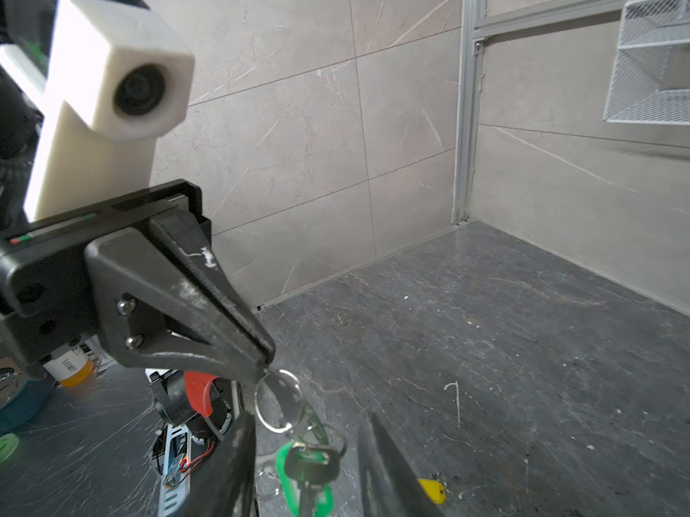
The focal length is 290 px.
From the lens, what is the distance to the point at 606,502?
35.7 cm

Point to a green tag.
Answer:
(287, 480)

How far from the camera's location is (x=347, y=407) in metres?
0.469

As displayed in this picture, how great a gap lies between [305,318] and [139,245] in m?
0.548

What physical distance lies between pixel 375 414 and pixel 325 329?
197 mm

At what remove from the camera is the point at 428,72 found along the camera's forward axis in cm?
72.7

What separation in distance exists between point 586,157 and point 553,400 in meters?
0.432

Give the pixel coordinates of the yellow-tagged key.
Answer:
(431, 490)

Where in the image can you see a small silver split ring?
(277, 400)

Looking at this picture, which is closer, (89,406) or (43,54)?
(43,54)

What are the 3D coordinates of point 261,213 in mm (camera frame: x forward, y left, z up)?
(687, 207, 102)

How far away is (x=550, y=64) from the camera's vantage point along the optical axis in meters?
0.617

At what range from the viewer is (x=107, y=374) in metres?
0.583

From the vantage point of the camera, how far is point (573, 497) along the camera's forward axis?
362mm

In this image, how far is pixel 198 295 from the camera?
0.115m

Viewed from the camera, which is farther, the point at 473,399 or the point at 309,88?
the point at 309,88

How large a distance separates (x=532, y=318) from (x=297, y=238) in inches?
20.29

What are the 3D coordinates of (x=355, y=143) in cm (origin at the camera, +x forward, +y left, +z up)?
(71.8, -2.1, 26.4)

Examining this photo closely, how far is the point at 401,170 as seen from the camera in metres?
0.803

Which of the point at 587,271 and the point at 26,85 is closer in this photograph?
the point at 26,85
